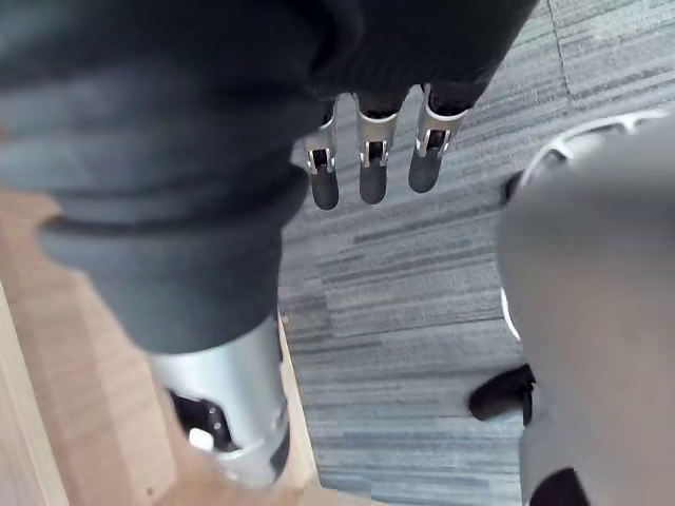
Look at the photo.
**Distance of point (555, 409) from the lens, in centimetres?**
~14.7 centimetres.

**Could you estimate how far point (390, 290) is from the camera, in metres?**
~0.614 metres.

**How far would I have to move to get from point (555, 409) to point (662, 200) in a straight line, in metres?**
~0.097 metres.

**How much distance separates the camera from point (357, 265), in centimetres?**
~63.1 centimetres.

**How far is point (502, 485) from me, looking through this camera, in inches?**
~23.3 inches.

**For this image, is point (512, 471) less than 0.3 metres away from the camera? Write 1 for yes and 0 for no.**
0

